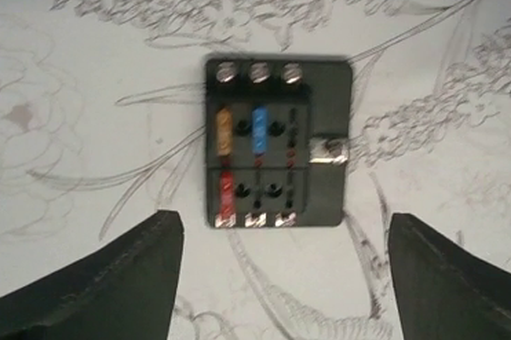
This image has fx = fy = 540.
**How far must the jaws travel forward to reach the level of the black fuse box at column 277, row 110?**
approx. 9 centimeters

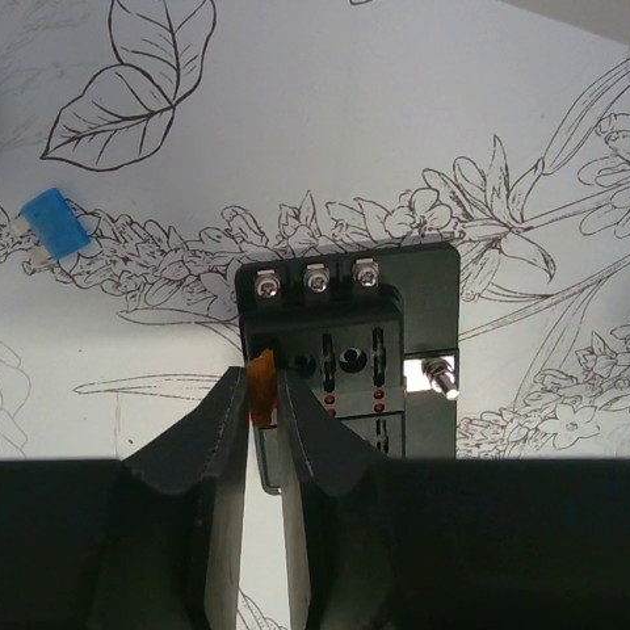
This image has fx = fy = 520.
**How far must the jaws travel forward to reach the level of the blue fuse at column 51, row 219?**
approx. 4 centimeters

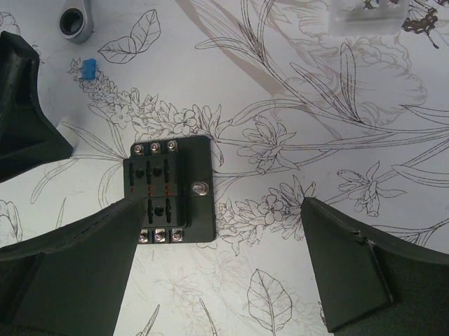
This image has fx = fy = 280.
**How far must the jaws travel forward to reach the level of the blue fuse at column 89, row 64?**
approx. 16 centimeters

